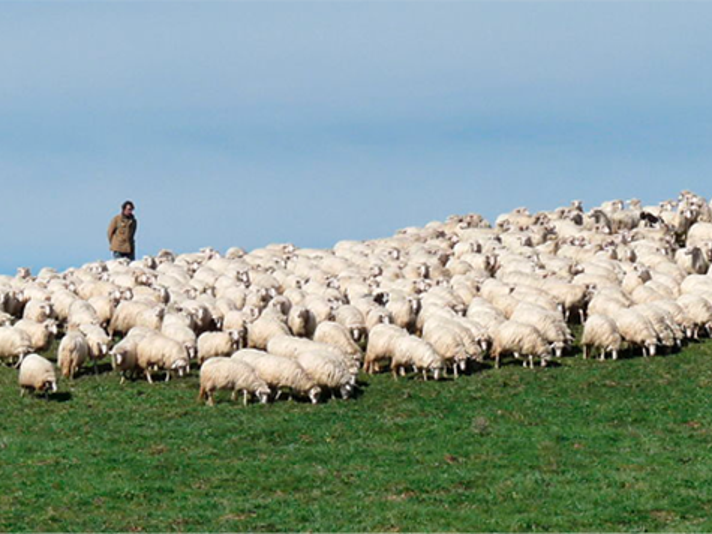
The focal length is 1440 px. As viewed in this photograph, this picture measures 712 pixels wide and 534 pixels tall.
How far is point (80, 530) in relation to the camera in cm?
1744

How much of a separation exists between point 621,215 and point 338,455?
83.5ft

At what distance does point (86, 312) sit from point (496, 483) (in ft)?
52.6

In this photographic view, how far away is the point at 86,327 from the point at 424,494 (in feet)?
44.0

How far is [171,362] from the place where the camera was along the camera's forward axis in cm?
2799

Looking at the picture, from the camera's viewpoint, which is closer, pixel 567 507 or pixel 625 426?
pixel 567 507

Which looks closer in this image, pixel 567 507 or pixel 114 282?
pixel 567 507

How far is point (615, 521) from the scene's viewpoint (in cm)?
1729

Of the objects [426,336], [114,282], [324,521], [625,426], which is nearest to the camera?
[324,521]

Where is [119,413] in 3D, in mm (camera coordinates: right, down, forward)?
(-4117, 2548, 25376)

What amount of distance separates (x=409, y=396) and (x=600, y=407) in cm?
357

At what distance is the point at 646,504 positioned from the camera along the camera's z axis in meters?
17.9

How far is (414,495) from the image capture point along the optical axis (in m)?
18.8

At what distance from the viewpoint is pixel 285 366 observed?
25.7 m

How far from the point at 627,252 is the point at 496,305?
5887mm

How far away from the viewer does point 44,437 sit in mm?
23489

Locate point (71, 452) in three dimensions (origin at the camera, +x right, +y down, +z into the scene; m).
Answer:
(-4.30, 2.80, 22.08)

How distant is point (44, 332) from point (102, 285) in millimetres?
6943

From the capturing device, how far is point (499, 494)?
61.5ft

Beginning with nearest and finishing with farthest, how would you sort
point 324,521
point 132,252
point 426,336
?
point 324,521
point 426,336
point 132,252

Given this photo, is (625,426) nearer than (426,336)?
Yes

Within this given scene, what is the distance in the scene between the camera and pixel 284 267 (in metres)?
40.9

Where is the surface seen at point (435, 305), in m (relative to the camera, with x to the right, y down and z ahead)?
(1.78, 0.86, 32.20)
